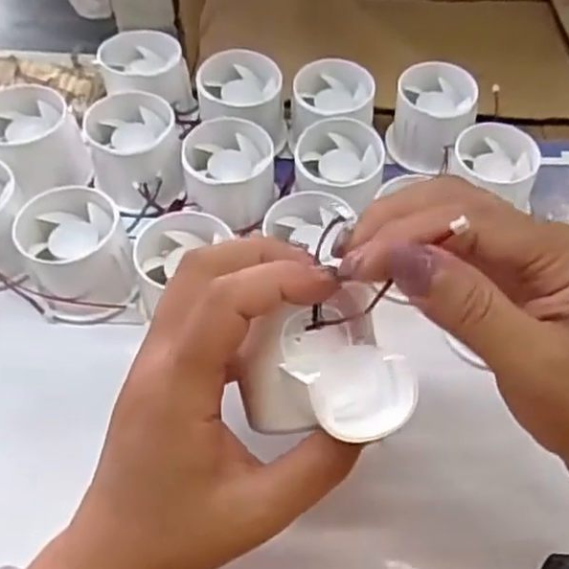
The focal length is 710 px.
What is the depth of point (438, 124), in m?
0.437
